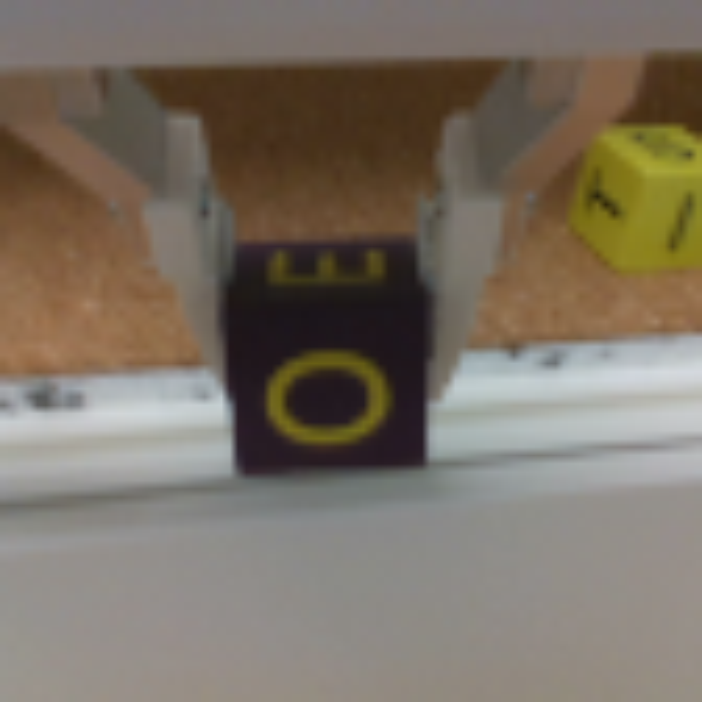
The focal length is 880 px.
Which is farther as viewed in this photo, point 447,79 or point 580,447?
point 447,79

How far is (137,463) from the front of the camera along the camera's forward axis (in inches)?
8.32

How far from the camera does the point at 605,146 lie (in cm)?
27.8

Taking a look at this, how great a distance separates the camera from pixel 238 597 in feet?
0.656

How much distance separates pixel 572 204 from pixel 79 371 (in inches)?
6.79

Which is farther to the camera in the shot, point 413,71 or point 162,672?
point 413,71

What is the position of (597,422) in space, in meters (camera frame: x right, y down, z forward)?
(0.064, 0.019, 0.239)

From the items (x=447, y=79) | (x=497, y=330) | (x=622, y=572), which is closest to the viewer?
(x=622, y=572)

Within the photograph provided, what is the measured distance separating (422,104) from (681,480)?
0.225m

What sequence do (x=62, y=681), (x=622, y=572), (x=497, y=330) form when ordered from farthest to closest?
(x=497, y=330) → (x=622, y=572) → (x=62, y=681)

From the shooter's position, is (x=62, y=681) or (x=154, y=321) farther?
(x=154, y=321)

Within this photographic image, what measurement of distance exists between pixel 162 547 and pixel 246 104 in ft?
0.754

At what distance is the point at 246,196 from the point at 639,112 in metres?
0.198

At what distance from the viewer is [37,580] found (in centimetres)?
19.2

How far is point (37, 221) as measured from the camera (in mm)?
275

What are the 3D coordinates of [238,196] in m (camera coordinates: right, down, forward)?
(-0.042, -0.054, 0.305)

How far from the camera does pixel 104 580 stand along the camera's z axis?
0.638 feet

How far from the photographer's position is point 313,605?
20.4cm

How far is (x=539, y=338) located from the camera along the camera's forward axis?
0.247m

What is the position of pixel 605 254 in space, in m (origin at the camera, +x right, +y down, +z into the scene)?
(0.079, -0.031, 0.284)

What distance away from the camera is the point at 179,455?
0.214m

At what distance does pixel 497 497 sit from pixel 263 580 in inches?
2.36

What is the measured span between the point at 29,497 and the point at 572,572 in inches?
5.14
